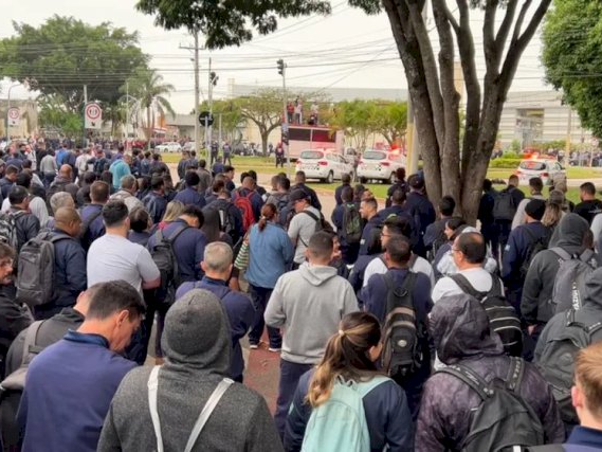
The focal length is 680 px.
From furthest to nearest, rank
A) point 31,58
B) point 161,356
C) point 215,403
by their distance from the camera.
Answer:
point 31,58
point 161,356
point 215,403

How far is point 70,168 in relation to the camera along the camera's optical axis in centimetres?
1169

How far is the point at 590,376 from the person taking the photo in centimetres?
239

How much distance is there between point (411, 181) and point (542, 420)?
7808mm

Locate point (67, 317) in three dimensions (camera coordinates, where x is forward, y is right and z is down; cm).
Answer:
(361, -123, 48)

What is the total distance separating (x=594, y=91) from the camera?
82.8 feet

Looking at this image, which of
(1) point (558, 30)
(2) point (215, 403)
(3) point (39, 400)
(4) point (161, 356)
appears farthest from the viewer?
(1) point (558, 30)

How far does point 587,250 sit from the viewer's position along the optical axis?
5.76 metres

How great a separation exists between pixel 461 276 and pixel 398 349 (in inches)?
30.4

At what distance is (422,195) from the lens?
1034 centimetres

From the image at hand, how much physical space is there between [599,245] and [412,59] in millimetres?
4366

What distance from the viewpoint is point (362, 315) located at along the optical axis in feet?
10.7

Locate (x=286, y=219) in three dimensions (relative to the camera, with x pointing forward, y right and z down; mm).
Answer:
(9127, -197, -84)

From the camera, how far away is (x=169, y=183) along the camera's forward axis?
11.9 meters

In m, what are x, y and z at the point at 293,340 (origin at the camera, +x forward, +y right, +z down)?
(4.81, -0.05, 0.80)

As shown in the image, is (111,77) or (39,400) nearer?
(39,400)

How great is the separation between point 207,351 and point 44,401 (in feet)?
2.84

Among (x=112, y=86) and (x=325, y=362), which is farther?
(x=112, y=86)

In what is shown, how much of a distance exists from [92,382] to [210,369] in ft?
2.10

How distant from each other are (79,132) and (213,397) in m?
71.3

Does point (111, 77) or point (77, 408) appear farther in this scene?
point (111, 77)

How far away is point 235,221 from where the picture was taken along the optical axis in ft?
31.2

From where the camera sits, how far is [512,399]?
2.89 meters
